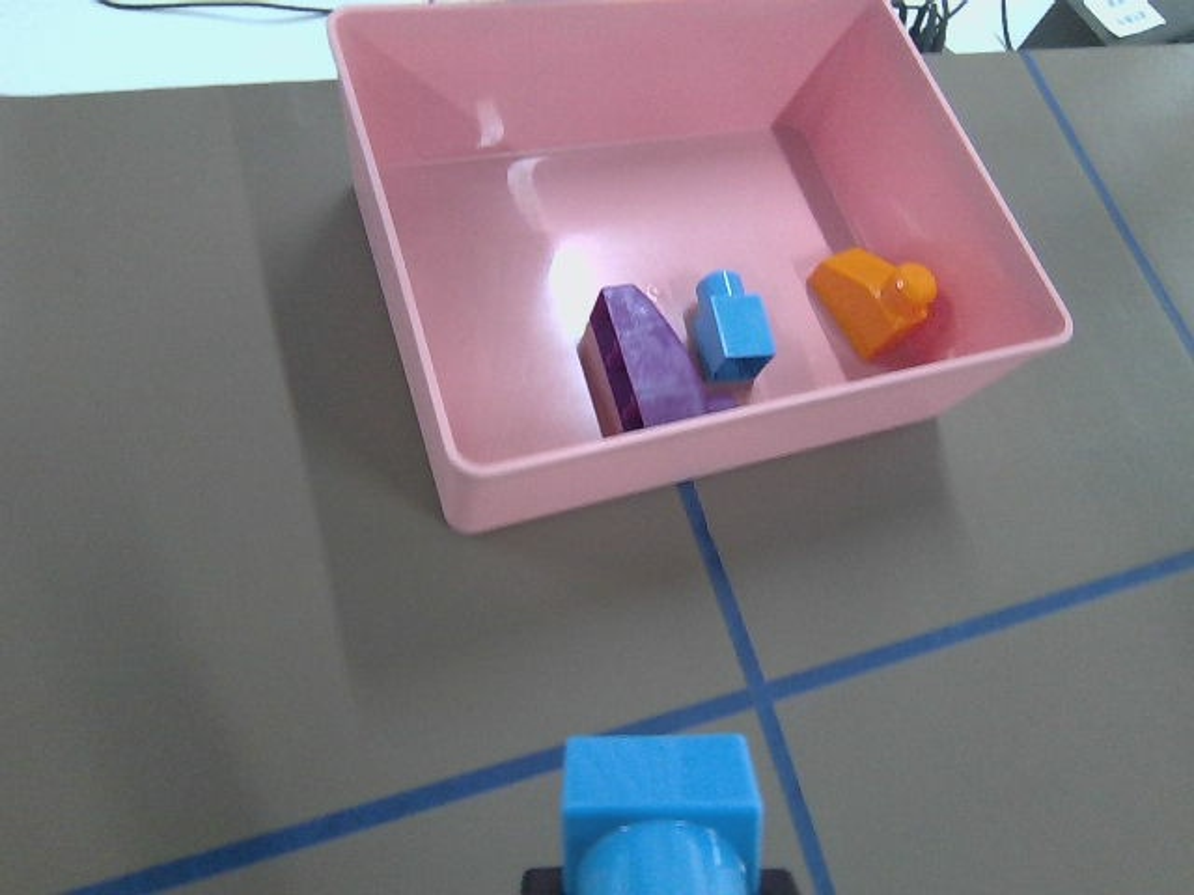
Quick one: is the small blue block at pixel (x=732, y=327) under 3 centimeters wide? Reply YES or NO.
NO
How about the orange block at pixel (x=877, y=299), does it exceed 7.9 centimeters across? Reply YES or NO.
NO
What's your best estimate of how long the small blue block at pixel (x=732, y=327) is? No need to be exact. Tell me briefly.
6 centimeters.
